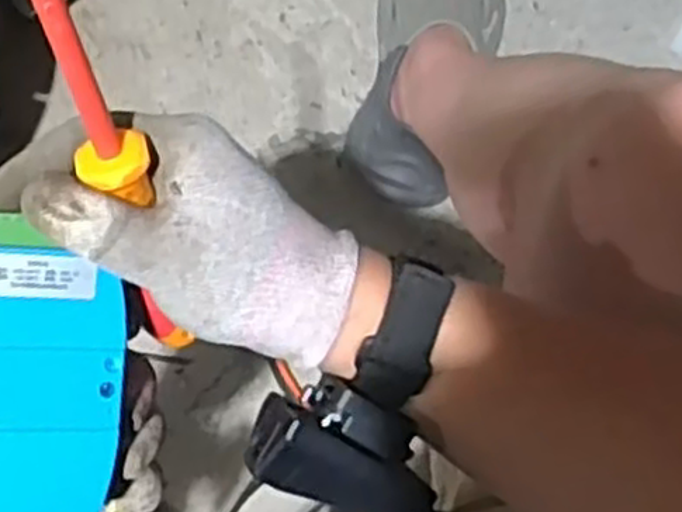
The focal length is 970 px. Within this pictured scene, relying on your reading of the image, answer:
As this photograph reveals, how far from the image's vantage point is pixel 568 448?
373mm

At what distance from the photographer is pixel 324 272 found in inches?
14.51

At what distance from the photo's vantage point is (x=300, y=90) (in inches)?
37.87

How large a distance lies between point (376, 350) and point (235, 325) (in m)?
0.05

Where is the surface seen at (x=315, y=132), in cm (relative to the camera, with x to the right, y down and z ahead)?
(-2.9, -12.4, 95.7)

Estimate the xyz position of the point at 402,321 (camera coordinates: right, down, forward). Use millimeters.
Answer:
(21, 23, 371)

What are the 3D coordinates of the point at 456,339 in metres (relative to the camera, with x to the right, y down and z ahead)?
(0.041, 0.030, 0.375)

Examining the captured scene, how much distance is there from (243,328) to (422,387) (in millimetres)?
73

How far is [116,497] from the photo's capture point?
15.54 inches

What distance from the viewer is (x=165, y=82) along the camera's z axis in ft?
3.11

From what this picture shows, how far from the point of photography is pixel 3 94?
0.91 meters

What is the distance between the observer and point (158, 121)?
14.25 inches

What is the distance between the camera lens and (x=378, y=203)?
37.38 inches

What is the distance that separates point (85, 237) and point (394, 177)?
586 millimetres

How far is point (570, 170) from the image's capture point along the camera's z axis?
1.584 feet
